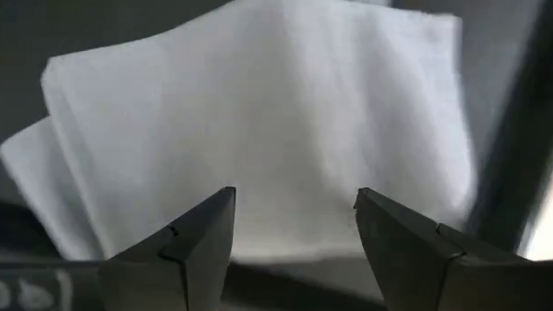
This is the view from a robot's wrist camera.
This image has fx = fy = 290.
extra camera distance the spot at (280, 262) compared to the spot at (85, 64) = 2.4 cm
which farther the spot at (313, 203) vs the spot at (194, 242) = the spot at (313, 203)
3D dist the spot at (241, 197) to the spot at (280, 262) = 4.3 cm
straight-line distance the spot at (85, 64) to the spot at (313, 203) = 13.5 cm
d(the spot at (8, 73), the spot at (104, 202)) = 8.5 cm
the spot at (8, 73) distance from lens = 15.0 cm
